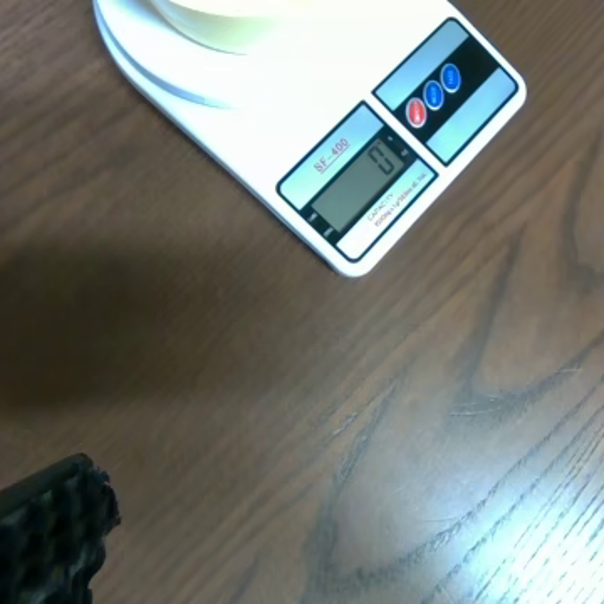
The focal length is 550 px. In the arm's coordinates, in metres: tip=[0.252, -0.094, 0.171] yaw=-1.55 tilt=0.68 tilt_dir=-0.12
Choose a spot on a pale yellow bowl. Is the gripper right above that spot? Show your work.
Pale yellow bowl: pixel (229, 26)
Spot straight below the gripper: (327, 446)
Offset right in the image ≈ -0.048 m
Offset up in the image ≈ 0.174 m
Image right, in the arm's axes = (cos(yaw), sin(yaw)) = (cos(-1.55), sin(-1.55)) = (0.021, -1.000)
Image up, in the arm's axes = (-sin(yaw), cos(yaw)) = (1.000, 0.021)
Move = offset right · image right + offset up · image up = -0.048 · (0.021, -1.000) + 0.174 · (1.000, 0.021) = (0.173, 0.052) m
Target = tip + move = (0.252, -0.094) + (0.173, 0.052) = (0.425, -0.042) m
Distance to move = √(0.173² + 0.052²) = 0.181 m
Lined up (within 0.02 m)? 0.181 ≥ 0.02, so no
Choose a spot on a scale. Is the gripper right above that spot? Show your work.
Scale: pixel (349, 116)
Spot straight below the gripper: (327, 446)
Offset right in the image ≈ 0.006 m
Offset up in the image ≈ 0.165 m
Image right, in the arm's axes = (cos(yaw), sin(yaw)) = (cos(-1.55), sin(-1.55)) = (0.021, -1.000)
Image up, in the arm's axes = (-sin(yaw), cos(yaw)) = (1.000, 0.021)
Move = offset right · image right + offset up · image up = 0.006 · (0.021, -1.000) + 0.165 · (1.000, 0.021) = (0.165, -0.003) m
Target = tip + move = (0.252, -0.094) + (0.165, -0.003) = (0.417, -0.097) m
Distance to move = √(0.165² + (-0.003)²) = 0.165 m
Lined up (within 0.02 m)? 0.165 ≥ 0.02, so no
